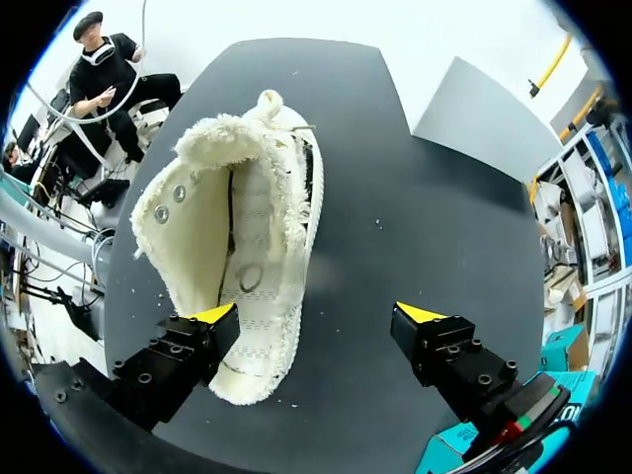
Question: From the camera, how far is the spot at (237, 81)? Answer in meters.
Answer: Roughly 0.269 meters.

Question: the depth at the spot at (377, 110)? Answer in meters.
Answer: Roughly 0.258 meters.

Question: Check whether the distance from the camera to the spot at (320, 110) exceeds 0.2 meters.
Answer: Yes.

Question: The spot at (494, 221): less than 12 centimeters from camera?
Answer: No.

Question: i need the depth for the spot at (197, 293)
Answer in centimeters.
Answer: Roughly 12.5 centimeters.

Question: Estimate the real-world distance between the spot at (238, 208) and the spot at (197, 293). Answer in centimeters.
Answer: Roughly 8.8 centimeters.

